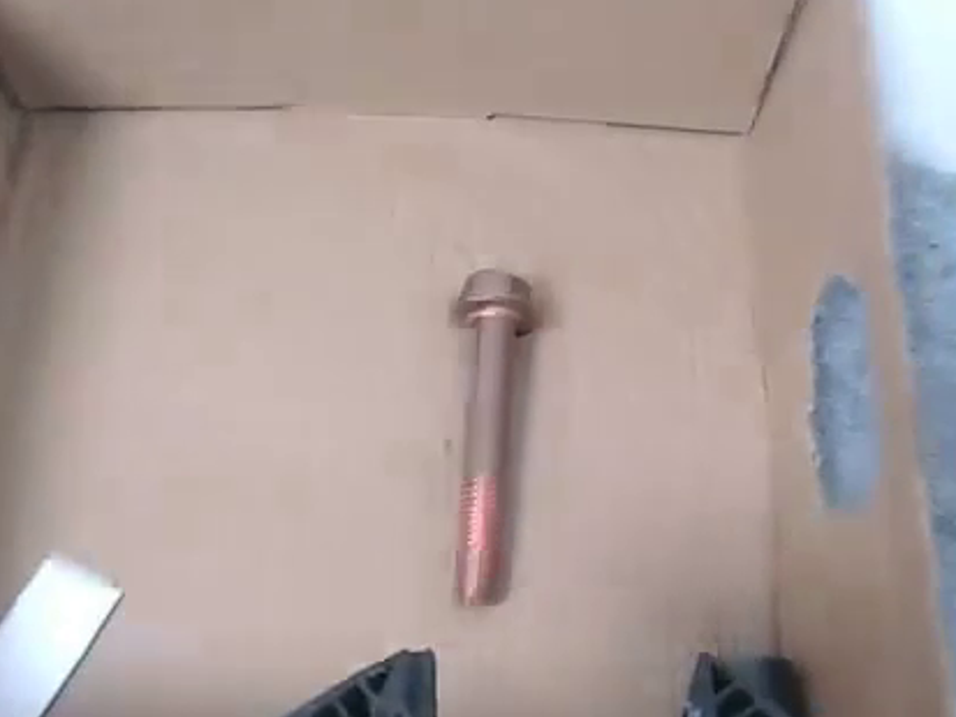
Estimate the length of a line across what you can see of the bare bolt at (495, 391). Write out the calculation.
Physical span ≈ 7.2 cm
Edge pixels: (495, 271), (495, 600)
Span in pixels = 600 − 271 = 329 px
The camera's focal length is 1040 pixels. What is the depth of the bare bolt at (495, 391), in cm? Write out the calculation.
Depth = focal length × physical span ÷ span in pixels = 1040 × 7.2 ÷ 329 = 22.8 cm
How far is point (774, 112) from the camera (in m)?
0.236
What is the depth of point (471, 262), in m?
0.243
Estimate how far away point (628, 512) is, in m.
0.227
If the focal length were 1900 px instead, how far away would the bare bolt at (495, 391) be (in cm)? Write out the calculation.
Depth = focal length × physical span ÷ span in pixels = 1900 × 7.2 ÷ 329 = 41.6 cm
